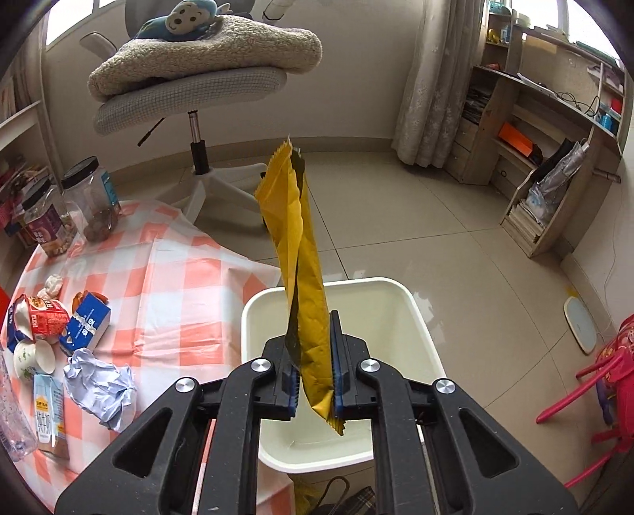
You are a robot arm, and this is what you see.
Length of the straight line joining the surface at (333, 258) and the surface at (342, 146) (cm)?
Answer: 85.4 centimeters
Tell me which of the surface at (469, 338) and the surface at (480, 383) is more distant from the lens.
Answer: The surface at (469, 338)
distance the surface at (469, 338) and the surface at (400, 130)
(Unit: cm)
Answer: 107.4 centimeters
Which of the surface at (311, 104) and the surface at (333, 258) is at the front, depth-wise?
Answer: The surface at (333, 258)
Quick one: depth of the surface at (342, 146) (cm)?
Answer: 129.1 centimeters
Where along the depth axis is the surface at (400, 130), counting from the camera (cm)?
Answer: 112.7 centimeters
